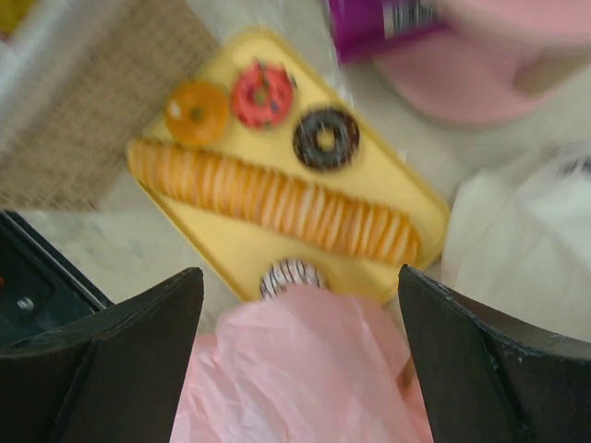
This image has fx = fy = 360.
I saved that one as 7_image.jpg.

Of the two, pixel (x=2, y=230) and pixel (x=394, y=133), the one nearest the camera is pixel (x=394, y=133).
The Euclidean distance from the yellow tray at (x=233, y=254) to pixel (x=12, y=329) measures 29.9 centimeters.
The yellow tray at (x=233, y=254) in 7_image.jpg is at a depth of 39.9 centimeters.
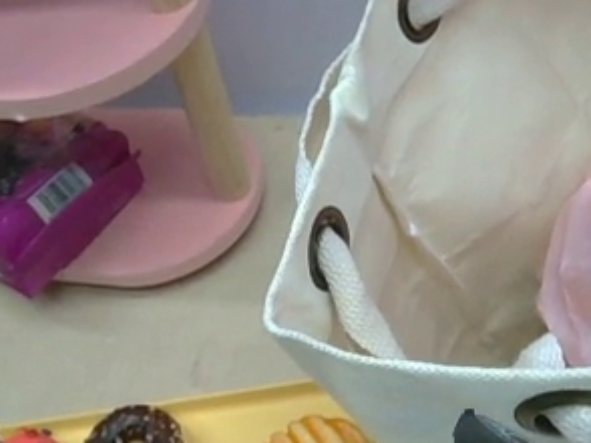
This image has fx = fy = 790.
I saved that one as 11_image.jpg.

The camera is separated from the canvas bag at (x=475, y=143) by 32.7 centimeters.
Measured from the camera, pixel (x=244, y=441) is 49.4 centimeters away.
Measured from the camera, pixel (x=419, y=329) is 33.8 centimeters away.
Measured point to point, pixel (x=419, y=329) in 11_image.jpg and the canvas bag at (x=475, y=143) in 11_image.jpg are 7.9 centimeters apart.
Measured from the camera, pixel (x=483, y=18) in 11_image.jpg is 31.4 centimeters away.
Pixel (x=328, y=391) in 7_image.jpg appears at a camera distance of 26.0 centimeters.
